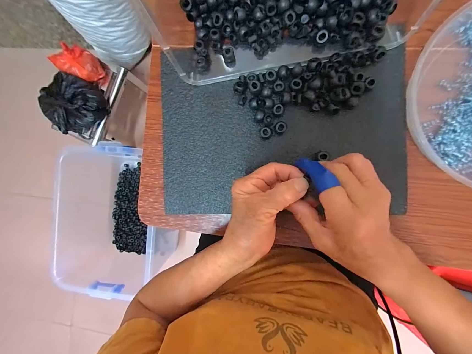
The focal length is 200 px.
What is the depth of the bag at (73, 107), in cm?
65.6
